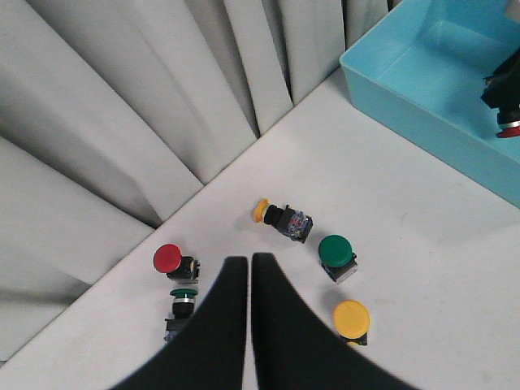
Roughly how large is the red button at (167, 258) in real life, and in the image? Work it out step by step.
True size ≈ 3.7 cm
Opposite edges: (167, 244), (167, 272)
Size in the image = 272 - 244 = 28 px
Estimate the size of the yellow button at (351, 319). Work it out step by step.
True size ≈ 3.7 cm
Opposite edges: (333, 319), (369, 319)
Size in the image = 369 - 333 = 36 px
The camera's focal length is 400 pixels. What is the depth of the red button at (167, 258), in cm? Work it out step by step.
Depth = focal length × true size / size in the image = 400 × 3.7 / 28 = 52.9 cm
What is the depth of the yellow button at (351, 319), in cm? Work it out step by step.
Depth = focal length × true size / size in the image = 400 × 3.7 / 36 = 41.1 cm
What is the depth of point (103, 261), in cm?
60.6
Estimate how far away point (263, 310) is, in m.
0.086
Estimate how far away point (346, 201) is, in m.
0.569
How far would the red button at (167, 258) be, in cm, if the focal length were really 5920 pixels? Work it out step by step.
Depth = focal length × true size / size in the image = 5920 × 3.7 / 28 = 782.3 cm
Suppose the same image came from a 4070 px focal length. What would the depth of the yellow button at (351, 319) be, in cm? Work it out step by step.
Depth = focal length × true size / size in the image = 4070 × 3.7 / 36 = 418.3 cm
